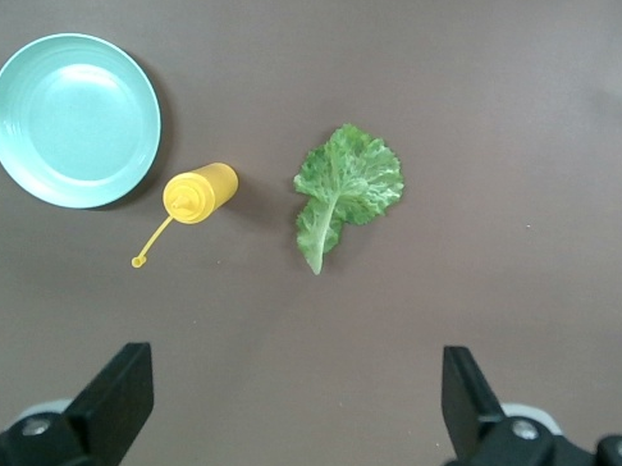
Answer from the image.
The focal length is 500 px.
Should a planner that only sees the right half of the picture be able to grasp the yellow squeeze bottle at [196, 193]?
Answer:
No
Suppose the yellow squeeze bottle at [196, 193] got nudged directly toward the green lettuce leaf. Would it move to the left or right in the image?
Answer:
Right
